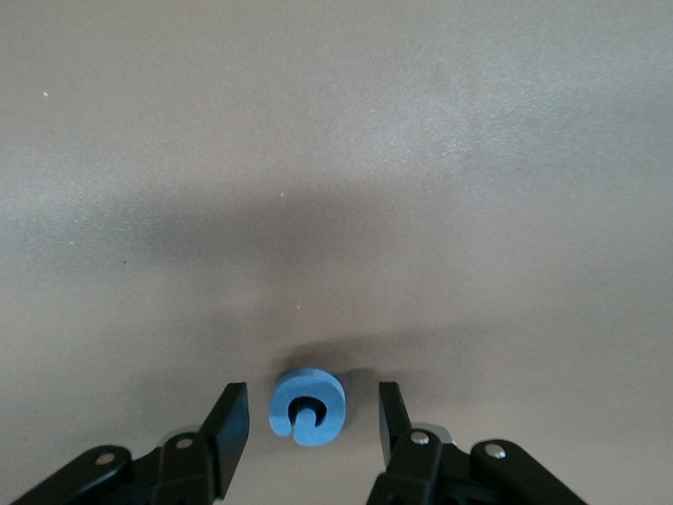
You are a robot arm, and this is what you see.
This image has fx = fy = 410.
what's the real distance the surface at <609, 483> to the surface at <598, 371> 5.4 cm.
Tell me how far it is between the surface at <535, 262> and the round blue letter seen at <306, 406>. 11.0 cm.
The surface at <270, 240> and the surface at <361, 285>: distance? 4.0 cm.
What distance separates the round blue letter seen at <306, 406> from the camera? 16.8 cm.
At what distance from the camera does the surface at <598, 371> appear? 16.9 cm.
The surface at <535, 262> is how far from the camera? 16.2 cm.
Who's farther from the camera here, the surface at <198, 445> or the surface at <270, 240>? The surface at <270, 240>.
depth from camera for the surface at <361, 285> 16.5 cm.
